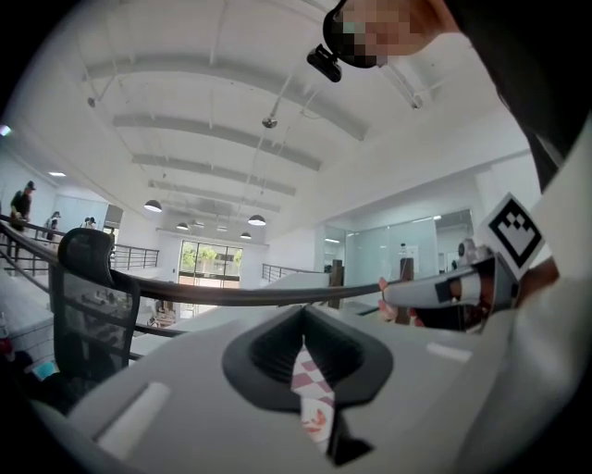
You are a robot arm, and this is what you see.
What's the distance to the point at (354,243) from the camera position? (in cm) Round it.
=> 447 centimetres.
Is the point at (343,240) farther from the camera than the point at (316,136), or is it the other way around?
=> The point at (343,240).
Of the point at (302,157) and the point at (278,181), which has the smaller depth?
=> The point at (302,157).
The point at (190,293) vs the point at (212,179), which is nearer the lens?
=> The point at (190,293).
